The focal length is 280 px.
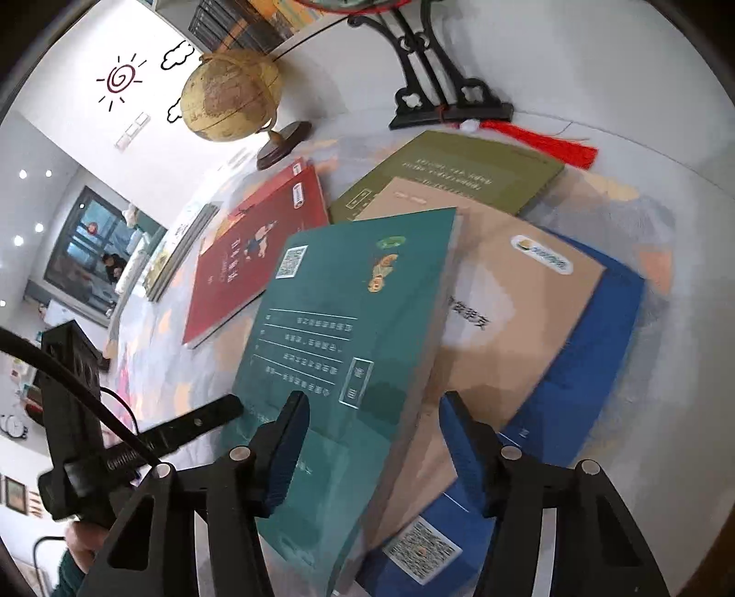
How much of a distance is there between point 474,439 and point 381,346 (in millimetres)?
75

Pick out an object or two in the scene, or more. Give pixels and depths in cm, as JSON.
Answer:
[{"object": "red tassel", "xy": [542, 138], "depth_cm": 19.1}, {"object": "globe", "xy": [230, 97], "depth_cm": 30.2}, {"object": "olive book", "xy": [450, 175], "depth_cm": 19.7}, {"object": "blue book", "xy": [593, 349], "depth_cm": 10.1}, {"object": "tan book", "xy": [515, 312], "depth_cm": 12.6}]

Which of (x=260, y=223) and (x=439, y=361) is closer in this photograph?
(x=439, y=361)

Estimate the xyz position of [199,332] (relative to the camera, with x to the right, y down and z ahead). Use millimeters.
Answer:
(-200, 14, 290)

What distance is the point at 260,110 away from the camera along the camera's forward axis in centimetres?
35.3

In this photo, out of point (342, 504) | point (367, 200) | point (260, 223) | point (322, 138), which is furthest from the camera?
point (322, 138)

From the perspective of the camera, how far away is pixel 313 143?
40.3cm

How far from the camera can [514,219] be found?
0.143 metres

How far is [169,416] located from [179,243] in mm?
357

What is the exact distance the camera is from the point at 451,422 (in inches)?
3.87

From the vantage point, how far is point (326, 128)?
0.420 m

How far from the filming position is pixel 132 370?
412mm

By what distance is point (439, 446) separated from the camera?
119mm

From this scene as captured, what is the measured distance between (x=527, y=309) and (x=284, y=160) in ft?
1.531

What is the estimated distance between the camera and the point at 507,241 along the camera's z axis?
0.140 m

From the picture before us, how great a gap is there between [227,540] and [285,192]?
1.191 ft

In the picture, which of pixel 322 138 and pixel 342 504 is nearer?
pixel 342 504

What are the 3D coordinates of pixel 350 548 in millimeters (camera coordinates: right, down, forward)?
(-10, 115, 110)
